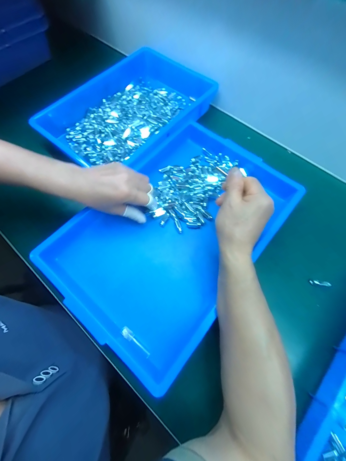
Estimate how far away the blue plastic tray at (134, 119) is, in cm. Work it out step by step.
Edge pixels: (67, 156), (200, 73)
Actual span: about 37.1 cm
Span in pixels = sqrt((200 - 67)^2 + (156 - 73)^2) = 157 px
Focal length: about 180 px
Distance = focal length * actual span / span in pixels = 180 * 37.1 / 157 = 42.5 cm
